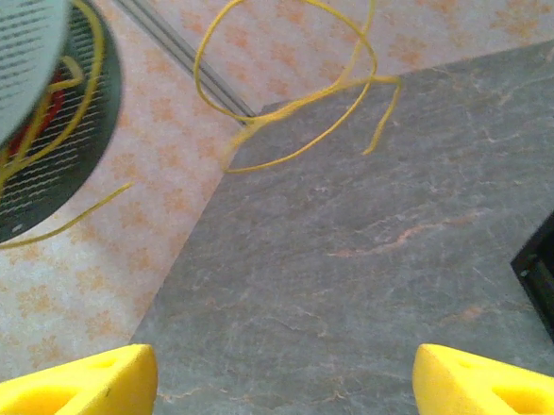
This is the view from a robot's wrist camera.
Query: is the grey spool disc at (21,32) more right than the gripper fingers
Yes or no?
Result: no
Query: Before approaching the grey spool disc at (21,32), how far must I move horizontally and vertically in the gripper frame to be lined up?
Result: Go 0.120 m left and 0.078 m up.
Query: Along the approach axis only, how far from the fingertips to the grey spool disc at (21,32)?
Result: Around 0.118 m to go.
